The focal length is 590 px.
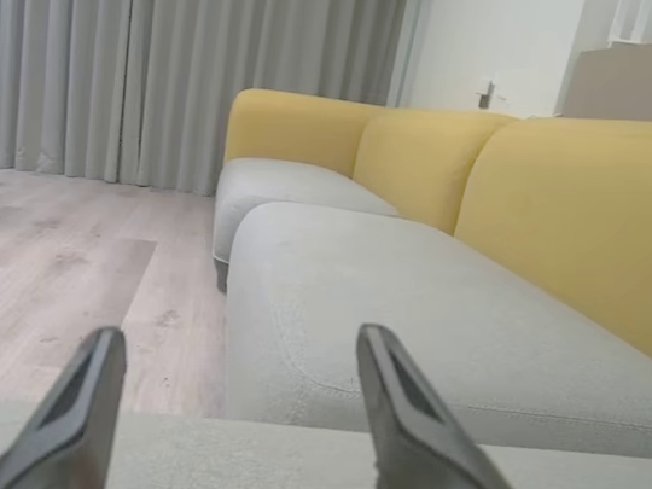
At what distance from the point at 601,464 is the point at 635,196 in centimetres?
70.2

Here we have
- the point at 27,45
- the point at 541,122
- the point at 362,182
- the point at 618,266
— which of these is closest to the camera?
the point at 618,266

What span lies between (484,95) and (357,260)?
1.629 m

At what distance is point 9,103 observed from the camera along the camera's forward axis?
130.31 inches

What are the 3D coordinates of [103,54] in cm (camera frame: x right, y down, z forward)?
(-129.4, -110.9, 337.1)

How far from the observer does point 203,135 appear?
3579mm

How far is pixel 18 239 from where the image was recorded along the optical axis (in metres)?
1.991

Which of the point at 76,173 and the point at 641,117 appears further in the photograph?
the point at 76,173

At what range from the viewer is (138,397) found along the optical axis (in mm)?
1115

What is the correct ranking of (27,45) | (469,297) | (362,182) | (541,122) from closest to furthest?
(469,297) < (541,122) < (362,182) < (27,45)

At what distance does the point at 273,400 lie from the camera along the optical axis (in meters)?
0.636

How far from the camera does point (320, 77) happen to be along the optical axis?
11.976 ft

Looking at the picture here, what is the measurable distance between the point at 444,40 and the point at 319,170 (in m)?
0.928

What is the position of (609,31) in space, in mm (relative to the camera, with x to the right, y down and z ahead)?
(818, -618, 1901)

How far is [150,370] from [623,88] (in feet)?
4.567

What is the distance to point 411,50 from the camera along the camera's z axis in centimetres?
341.6

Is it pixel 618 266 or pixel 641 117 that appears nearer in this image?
pixel 618 266

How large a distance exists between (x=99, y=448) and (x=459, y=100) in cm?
272.3

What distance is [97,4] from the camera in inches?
130.29

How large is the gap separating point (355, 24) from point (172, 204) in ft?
5.043

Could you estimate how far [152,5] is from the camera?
132.86 inches

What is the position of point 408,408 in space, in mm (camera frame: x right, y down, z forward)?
(12, 23, 84)
